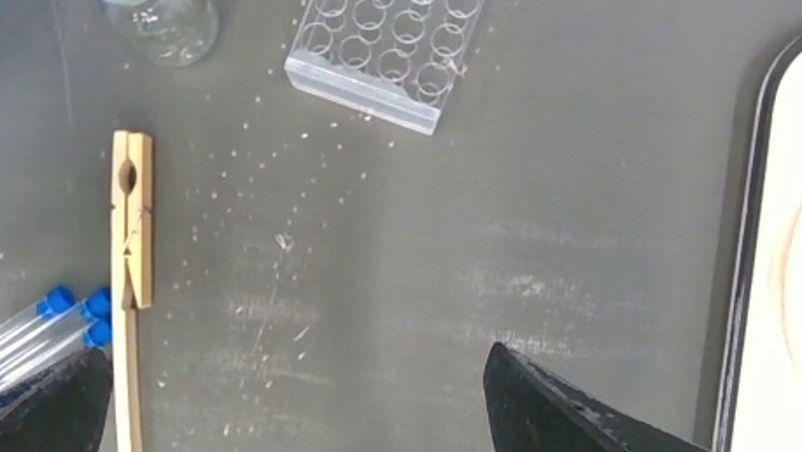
Horizontal centring requires the wooden clamp to move toward the right.
The blue cap at pixel 97,328 is, relative to the gripper in this image, on the left.
Sliding the blue cap at pixel 97,328 over to the wooden clamp would move it in the image in this vertical direction: up.
